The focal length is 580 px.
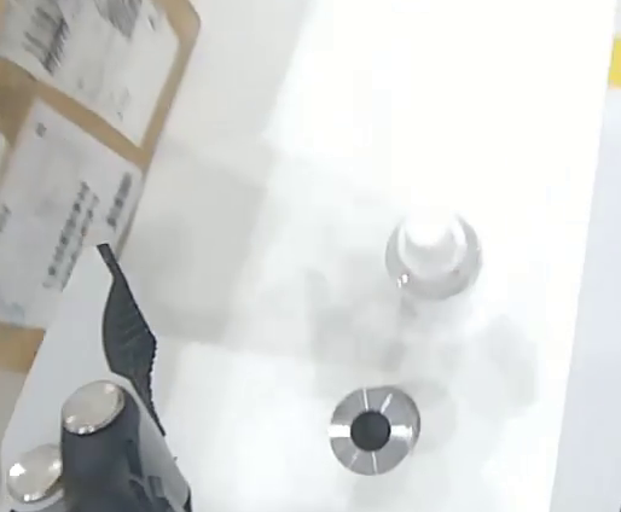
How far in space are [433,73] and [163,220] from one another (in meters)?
0.18

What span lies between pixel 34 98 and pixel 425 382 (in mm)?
232

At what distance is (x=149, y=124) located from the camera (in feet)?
1.21

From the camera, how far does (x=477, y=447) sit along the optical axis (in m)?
0.31

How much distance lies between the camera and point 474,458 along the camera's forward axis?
30.6 centimetres

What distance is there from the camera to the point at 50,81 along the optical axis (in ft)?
0.93

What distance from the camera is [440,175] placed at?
0.34 m

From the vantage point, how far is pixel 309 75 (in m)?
0.37

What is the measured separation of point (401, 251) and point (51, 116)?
0.597ft

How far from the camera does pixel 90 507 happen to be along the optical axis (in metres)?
0.08

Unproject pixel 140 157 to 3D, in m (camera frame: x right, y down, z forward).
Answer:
(-0.100, -0.056, 0.371)

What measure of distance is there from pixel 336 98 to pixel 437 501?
0.763ft

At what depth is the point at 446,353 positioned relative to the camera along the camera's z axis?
31.8 centimetres

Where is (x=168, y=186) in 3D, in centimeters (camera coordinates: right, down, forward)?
(-8.5, -3.9, 37.7)

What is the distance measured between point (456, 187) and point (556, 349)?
0.10 m

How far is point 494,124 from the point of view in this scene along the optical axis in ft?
1.09

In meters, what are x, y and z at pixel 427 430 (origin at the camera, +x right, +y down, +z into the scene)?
(0.060, 0.094, 0.314)

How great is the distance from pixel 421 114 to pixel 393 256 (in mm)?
90
